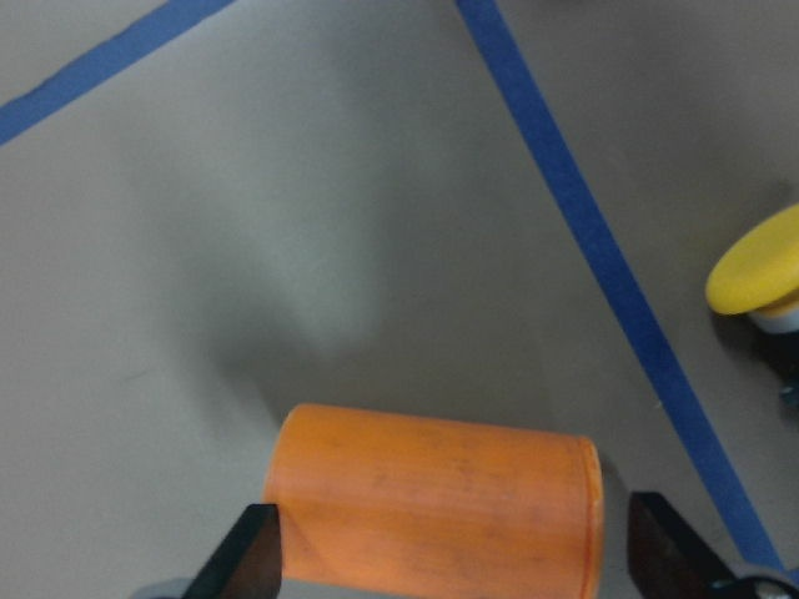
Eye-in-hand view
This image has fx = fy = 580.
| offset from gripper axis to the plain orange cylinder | left: 1.1 cm / up: 1.1 cm |
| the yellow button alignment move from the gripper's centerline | right: 7.4 cm / up: 6.6 cm |
